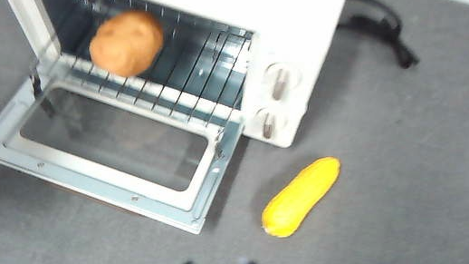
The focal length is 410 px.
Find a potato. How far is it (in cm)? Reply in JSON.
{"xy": [127, 43], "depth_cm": 45.6}
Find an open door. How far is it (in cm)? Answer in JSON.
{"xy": [104, 147], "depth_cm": 55.1}
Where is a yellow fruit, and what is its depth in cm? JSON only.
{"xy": [301, 196], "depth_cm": 49.1}
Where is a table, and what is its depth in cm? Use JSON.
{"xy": [435, 201], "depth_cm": 54.2}
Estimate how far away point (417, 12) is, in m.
0.69
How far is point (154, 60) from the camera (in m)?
0.54
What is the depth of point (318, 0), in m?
0.35
